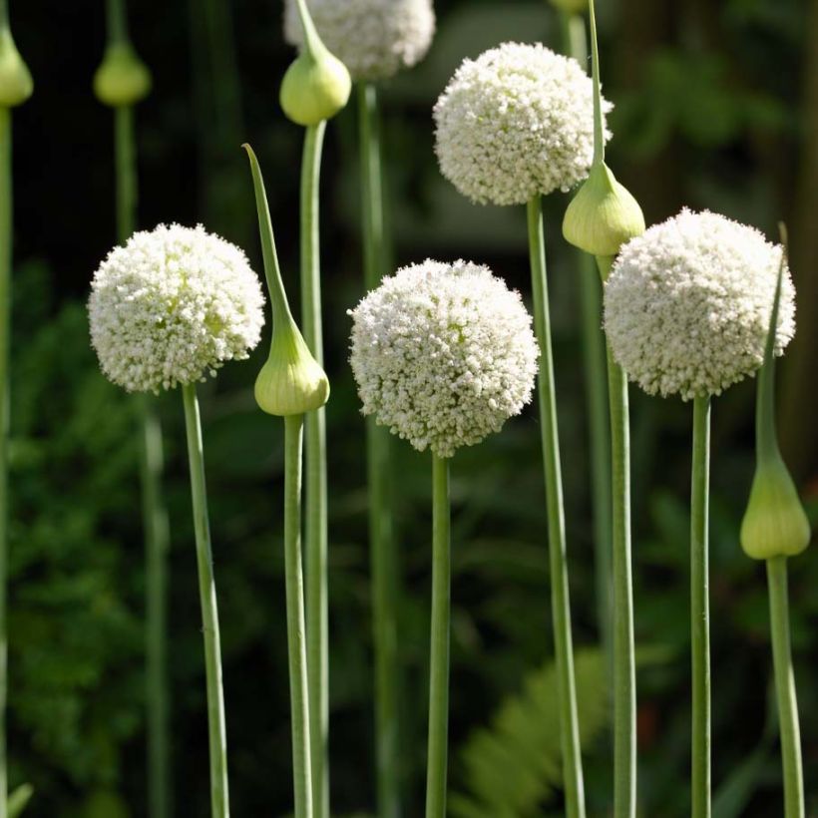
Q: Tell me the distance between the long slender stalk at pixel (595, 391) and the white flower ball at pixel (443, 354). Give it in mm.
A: about 320 mm
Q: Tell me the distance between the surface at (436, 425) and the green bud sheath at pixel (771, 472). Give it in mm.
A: about 119 mm
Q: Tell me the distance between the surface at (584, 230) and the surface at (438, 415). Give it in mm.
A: about 87 mm
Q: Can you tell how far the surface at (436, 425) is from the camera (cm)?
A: about 71.4 cm
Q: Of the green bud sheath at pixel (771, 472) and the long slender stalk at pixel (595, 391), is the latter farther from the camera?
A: yes
